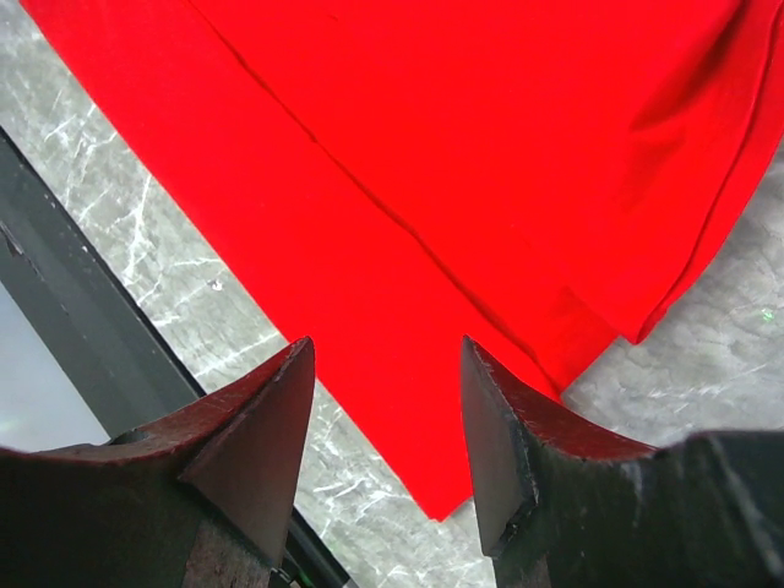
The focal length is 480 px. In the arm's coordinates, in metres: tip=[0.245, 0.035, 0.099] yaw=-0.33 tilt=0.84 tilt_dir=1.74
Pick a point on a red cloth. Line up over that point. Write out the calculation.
Red cloth: pixel (516, 174)
Going straight down, the gripper lands at: (482, 302)
Offset right in the image ~ 0.015 m
Offset up in the image ~ 0.058 m
Image right, in the arm's axes = (cos(yaw), sin(yaw)) = (cos(-0.33), sin(-0.33)) = (0.946, -0.324)
Image up, in the arm's axes = (-sin(yaw), cos(yaw)) = (0.324, 0.946)
Move = offset right * image right + offset up * image up = 0.015 * (0.946, -0.324) + 0.058 * (0.324, 0.946) = (0.033, 0.050) m
Goal = tip + move = (0.245, 0.035) + (0.033, 0.050) = (0.278, 0.085) m
Distance to move = sqrt(0.033**2 + 0.050**2) = 0.060 m
Lined up before moving (within 0.02 m)? 0.060 >= 0.02, so no
